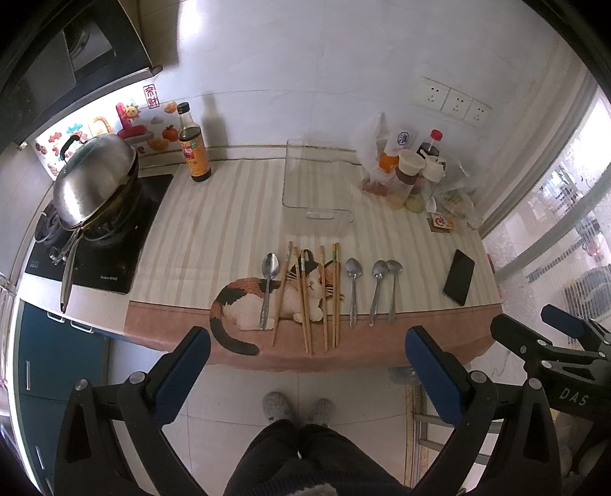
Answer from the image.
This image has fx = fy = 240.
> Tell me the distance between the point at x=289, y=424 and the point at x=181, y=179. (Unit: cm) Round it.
105 cm
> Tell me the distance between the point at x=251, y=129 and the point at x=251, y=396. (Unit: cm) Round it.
115 cm
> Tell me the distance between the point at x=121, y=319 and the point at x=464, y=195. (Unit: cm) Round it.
99 cm
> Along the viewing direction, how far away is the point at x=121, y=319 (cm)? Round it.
41 cm
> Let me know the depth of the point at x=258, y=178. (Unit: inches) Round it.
25 in
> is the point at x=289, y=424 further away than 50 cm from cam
yes
